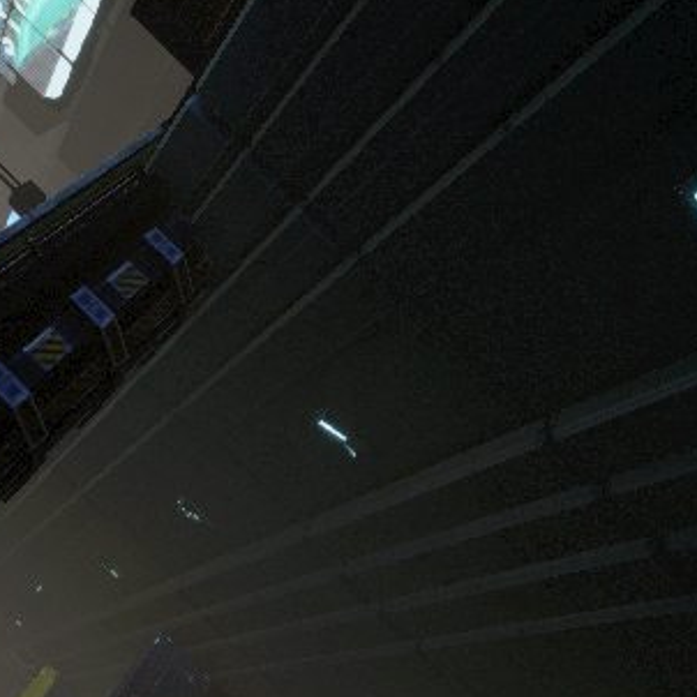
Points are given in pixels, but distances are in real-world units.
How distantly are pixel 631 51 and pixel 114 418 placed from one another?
1190 centimetres

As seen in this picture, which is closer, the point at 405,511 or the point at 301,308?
the point at 301,308

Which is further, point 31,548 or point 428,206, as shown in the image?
point 31,548

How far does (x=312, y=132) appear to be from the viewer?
26.2 feet

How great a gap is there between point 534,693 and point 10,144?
113ft

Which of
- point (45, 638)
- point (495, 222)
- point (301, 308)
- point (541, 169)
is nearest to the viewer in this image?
point (541, 169)

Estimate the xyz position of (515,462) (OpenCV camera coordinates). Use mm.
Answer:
(2103, 1344, 10019)

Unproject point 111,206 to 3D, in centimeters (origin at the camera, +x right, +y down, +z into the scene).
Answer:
(-300, -182, 903)

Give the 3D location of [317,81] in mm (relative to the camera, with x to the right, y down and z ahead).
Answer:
(-329, -2865, 7515)

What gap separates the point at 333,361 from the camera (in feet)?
35.4

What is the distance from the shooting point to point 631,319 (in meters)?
8.01

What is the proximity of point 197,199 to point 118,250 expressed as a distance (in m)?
1.27

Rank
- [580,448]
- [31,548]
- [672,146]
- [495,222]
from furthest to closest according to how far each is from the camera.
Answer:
[31,548]
[580,448]
[495,222]
[672,146]

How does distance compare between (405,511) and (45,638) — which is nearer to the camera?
(405,511)

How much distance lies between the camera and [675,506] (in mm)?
9209

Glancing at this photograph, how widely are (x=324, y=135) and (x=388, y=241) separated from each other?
146 centimetres

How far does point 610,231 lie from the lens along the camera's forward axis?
24.4 ft

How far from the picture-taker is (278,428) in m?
12.6

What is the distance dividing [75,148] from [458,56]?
24083 millimetres

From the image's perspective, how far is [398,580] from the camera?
1334 cm

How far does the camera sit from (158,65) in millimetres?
24050

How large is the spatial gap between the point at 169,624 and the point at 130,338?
13.7 m

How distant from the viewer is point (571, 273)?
7.96m
